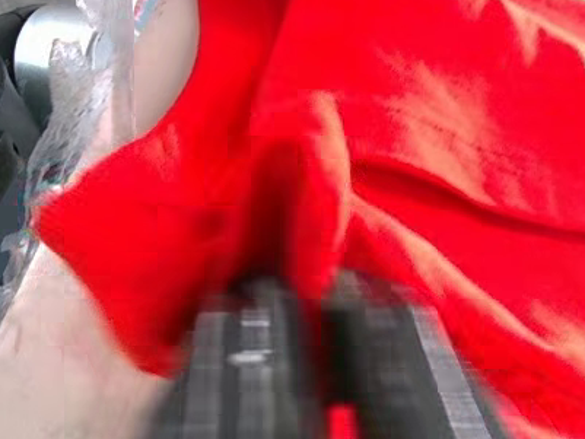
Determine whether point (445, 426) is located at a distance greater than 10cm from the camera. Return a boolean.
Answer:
False
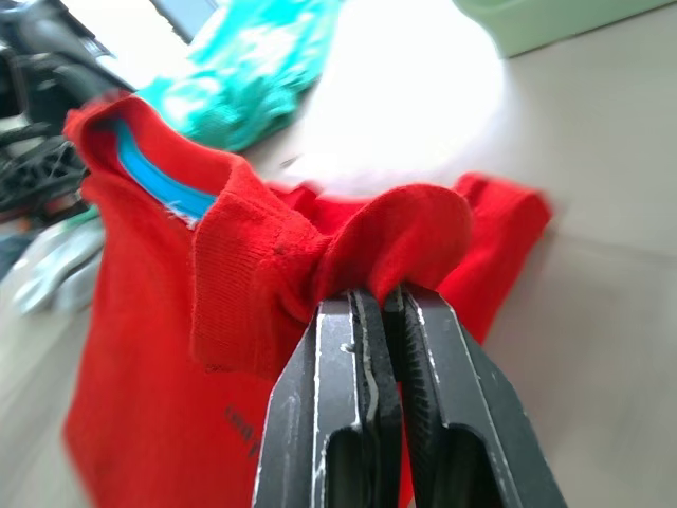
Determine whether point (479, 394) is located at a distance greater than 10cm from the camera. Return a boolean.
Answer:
False
